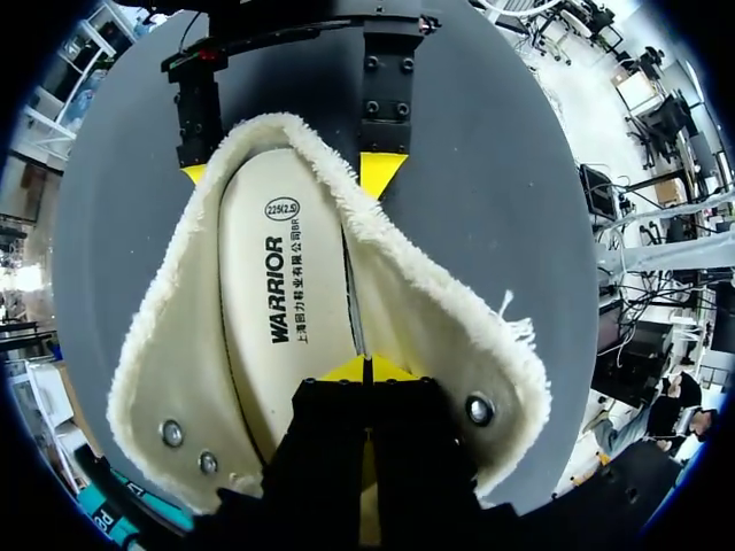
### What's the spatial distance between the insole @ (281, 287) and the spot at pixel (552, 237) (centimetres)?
17.8 centimetres

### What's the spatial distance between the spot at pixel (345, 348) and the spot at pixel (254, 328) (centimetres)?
4.4 centimetres

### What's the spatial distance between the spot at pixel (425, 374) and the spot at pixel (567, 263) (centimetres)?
14.6 centimetres

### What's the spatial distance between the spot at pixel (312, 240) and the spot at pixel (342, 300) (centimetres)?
3.0 centimetres

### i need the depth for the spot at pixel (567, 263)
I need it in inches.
5.4 inches

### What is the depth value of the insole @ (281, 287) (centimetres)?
10.5 centimetres

